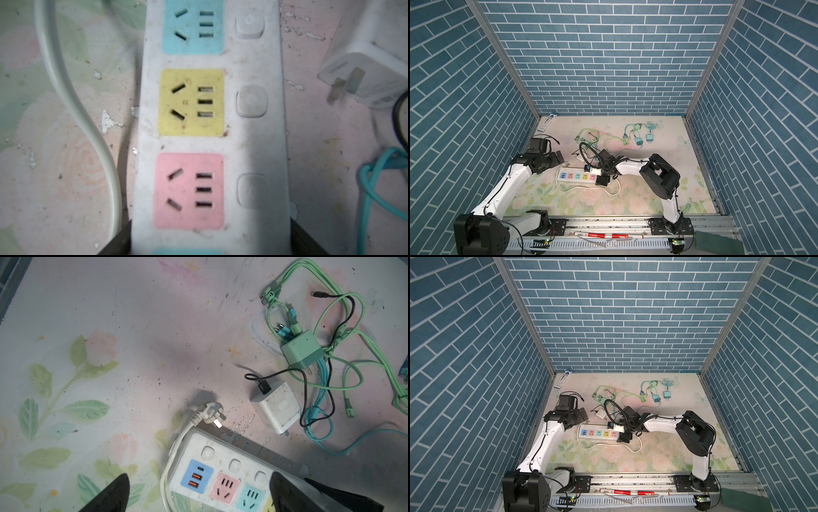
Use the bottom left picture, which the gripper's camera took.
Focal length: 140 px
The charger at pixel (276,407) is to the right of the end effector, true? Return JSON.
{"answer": true}

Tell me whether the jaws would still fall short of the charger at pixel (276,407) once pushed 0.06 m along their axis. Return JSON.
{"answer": true}

